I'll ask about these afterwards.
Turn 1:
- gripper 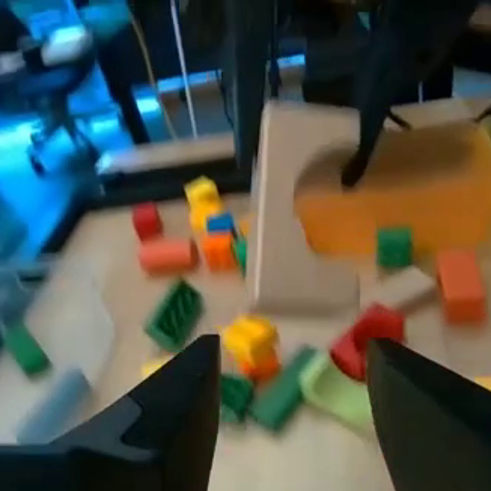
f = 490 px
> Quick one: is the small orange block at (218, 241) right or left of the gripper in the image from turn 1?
Left.
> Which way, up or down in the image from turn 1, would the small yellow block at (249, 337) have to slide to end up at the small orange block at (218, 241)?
Up.
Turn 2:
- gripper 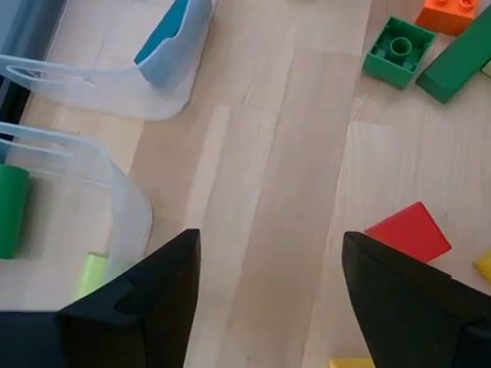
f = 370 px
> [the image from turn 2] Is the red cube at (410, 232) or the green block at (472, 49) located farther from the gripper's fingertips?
The green block.
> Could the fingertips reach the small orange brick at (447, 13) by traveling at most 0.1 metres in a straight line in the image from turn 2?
Nope.
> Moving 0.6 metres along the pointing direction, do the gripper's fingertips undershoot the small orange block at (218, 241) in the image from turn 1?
Nope.
